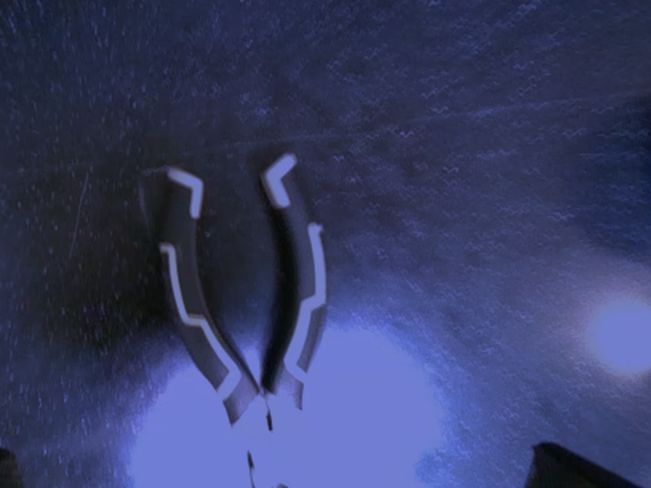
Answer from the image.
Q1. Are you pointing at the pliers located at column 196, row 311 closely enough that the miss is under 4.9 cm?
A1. Yes

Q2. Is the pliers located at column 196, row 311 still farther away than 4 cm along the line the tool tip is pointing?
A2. Yes

